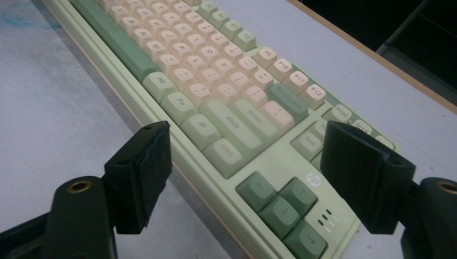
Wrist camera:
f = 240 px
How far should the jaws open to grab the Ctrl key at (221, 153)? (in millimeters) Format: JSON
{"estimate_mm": 22}
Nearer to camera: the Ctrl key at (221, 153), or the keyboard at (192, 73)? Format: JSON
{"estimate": "Ctrl key"}
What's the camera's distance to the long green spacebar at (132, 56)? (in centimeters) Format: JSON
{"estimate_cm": 17.5}
